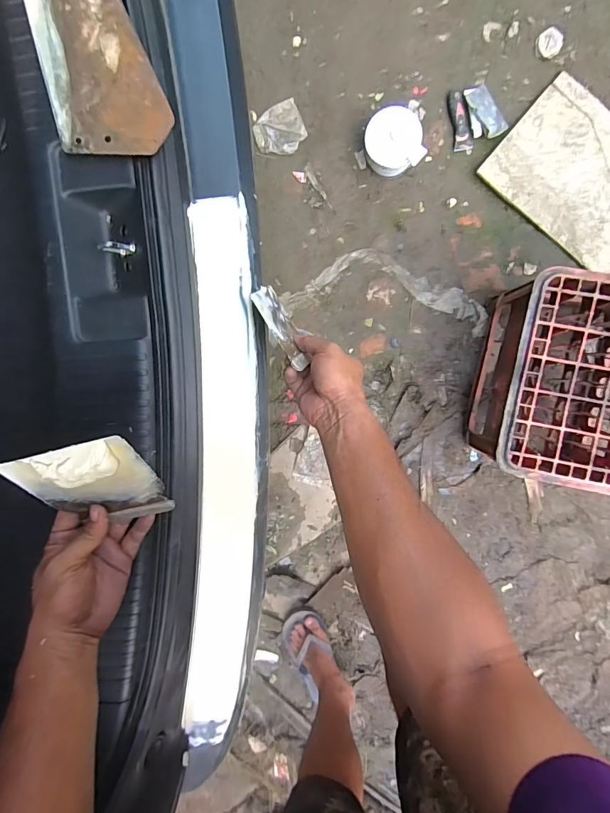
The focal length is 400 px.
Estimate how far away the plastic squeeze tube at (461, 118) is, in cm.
95.3
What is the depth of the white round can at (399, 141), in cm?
94.9
